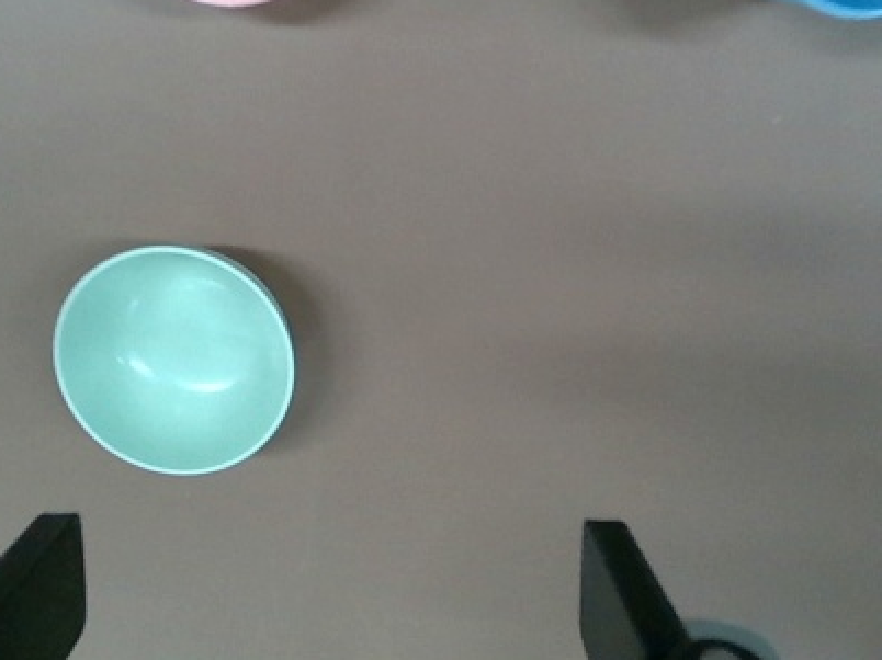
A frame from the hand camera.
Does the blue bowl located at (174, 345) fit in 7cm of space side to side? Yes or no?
No.
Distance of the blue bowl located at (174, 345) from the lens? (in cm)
The range from the camera to the blue bowl located at (174, 345) is 52.2cm.
